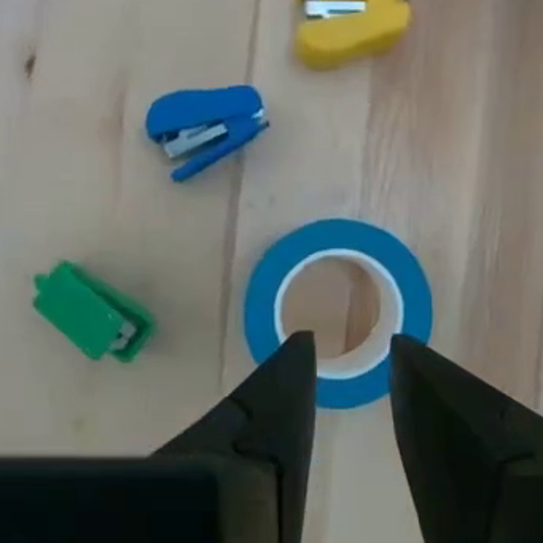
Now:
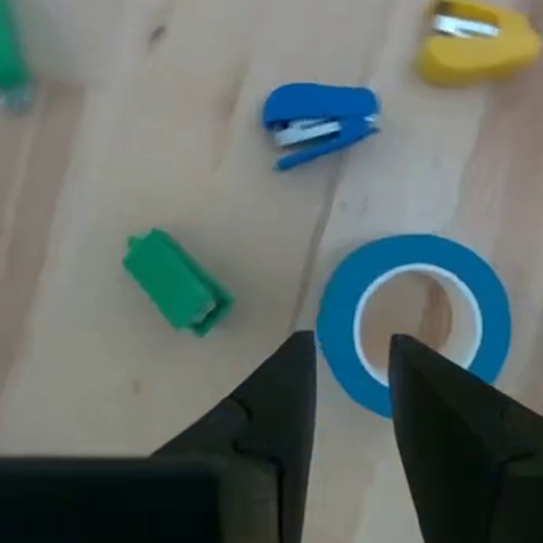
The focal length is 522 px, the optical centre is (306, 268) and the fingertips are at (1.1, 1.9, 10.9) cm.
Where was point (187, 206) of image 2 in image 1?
[90, 234]
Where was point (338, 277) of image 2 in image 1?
[257, 279]
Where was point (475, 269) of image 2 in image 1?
[388, 247]
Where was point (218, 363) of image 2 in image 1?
[155, 387]
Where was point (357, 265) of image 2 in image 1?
[273, 262]
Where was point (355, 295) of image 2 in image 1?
[273, 292]
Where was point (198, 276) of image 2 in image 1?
[113, 302]
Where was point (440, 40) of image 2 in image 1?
[312, 25]
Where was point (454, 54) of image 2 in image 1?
[329, 37]
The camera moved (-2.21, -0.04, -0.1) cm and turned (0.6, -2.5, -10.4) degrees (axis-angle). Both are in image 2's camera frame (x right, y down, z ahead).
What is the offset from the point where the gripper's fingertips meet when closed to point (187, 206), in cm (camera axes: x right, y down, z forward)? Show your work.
Same point in image 1: (90, 234)
Lens distortion: small
Corrected for the turn = (90, 234) rotated by (-0.6, 2.5, 10.4) degrees = (125, 204)
Disparity in x = 125 − 187 = -62 px
Pixels from centre = 125 − 306 = -181 px
Depth = (focal length × move right − pixels from centre × move ahead) ÷ disparity = (522 × (-2.21) − (-181) × (-0.1)) ÷ (-62) = (-1153.62 − 18.1) ÷ (-62) = -1171.72 ÷ (-62) = 18.9 cm
Right of the camera = (x − centre x) × depth ÷ focal length = (187 − 306) × 18.9 ÷ 522 = -4.3 cm
Down from the camera = (y − centre y) × depth ÷ focal length = (206 − 268) × 18.9 ÷ 522 = -2.2 cm
From the fingertips = (right, down, depth) − fingertips = (-4.3, -2.2, 18.9) − (1.1, 1.9, 10.9) = (-5.4, -4.1, 8.0) cm
If I closed now, would that point be between the fingertips? no
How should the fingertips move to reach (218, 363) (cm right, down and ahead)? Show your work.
Same point in image 1: (155, 387)
Lens distortion: small
Corrected for the turn = (155, 387) rotated by (-0.6, 2.5, 10.4) degrees = (160, 364)
Disparity in x = 160 − 218 = -58 px
Pixels from centre = 160 − 306 = -146 px
Depth = (focal length × move right − pixels from centre × move ahead) ÷ disparity = (522 × (-2.21) − (-146) × (-0.1)) ÷ (-58) = (-1153.62 − 14.6) ÷ (-58) = -1168.22 ÷ (-58) = 20.1 cm
Right of the camera = (x − centre x) × depth ÷ focal length = (218 − 306) × 20.1 ÷ 522 = -3.4 cm
Down from the camera = (y − centre y) × depth ÷ focal length = (363 − 268) × 20.1 ÷ 522 = 3.7 cm
From the fingertips = (right, down, depth) − fingertips = (-3.4, 3.7, 20.1) − (1.1, 1.9, 10.9) = (-4.5, 1.8, 9.2) cm
If I closed now, would that point be between the fingertips? no
